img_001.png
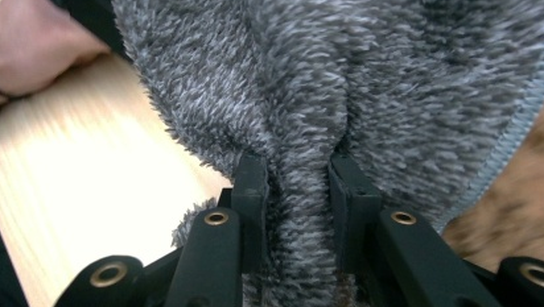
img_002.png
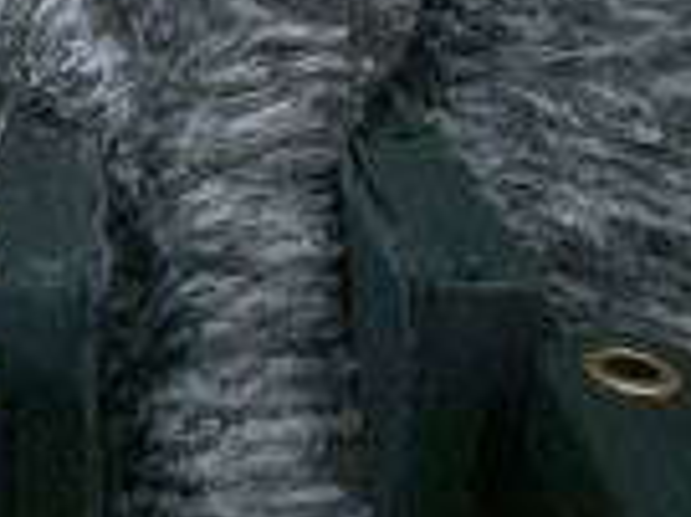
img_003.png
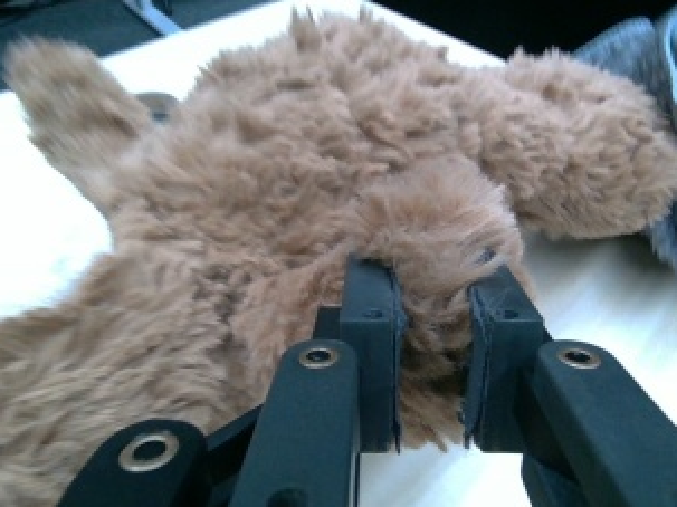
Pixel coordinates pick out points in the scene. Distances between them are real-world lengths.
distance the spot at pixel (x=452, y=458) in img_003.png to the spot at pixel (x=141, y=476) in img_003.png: 6.0 in
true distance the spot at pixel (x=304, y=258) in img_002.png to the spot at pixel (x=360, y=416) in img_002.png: 0.5 in
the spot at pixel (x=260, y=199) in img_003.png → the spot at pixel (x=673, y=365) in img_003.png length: 7.7 in
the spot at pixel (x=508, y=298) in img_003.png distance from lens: 3.3 in
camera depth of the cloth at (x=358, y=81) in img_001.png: 3.9 in
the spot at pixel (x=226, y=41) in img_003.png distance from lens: 16.1 in
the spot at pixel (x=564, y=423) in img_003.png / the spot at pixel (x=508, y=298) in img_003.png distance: 1.1 in
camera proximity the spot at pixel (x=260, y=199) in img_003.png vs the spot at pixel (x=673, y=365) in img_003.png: the spot at pixel (x=260, y=199) in img_003.png
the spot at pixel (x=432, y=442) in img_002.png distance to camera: 3.3 in
